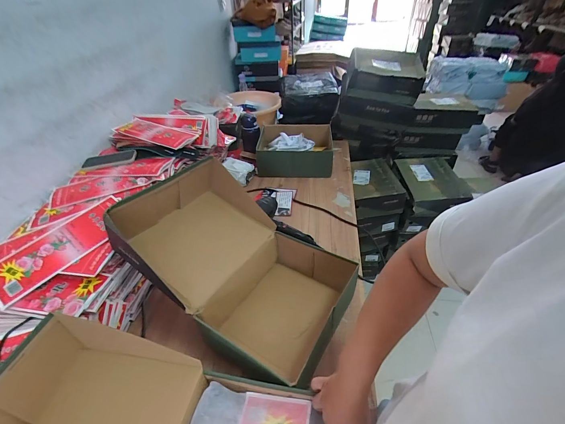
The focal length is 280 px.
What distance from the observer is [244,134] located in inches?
53.80

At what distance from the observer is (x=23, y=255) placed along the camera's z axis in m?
0.625

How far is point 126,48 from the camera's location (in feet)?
3.902

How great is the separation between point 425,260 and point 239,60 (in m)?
2.238

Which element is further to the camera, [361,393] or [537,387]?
[361,393]

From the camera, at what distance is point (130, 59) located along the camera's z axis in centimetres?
121.0

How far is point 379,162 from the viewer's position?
1.513 metres

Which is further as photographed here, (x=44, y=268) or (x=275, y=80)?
(x=275, y=80)

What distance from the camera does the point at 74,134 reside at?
2.867 ft

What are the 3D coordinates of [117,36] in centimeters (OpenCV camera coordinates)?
(-66.4, -70.4, 111.9)

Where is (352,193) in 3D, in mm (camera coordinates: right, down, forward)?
(285, -74, 1131)

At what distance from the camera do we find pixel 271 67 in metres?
2.251

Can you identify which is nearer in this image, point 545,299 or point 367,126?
point 545,299

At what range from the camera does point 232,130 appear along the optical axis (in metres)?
1.378

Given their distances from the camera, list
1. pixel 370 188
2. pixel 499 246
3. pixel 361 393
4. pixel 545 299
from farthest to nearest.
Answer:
pixel 370 188
pixel 361 393
pixel 499 246
pixel 545 299

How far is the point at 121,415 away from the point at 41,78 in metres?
0.862

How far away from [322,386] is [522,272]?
1.163 ft

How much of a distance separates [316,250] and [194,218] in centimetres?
34.0

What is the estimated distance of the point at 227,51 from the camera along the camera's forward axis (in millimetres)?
2162

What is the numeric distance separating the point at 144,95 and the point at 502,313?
1507 mm

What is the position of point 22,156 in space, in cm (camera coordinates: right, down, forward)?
(-68.8, -14.6, 73.7)

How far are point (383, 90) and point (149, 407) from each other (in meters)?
1.350

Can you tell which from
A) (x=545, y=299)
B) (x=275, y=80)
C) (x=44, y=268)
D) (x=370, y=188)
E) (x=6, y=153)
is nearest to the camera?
(x=545, y=299)
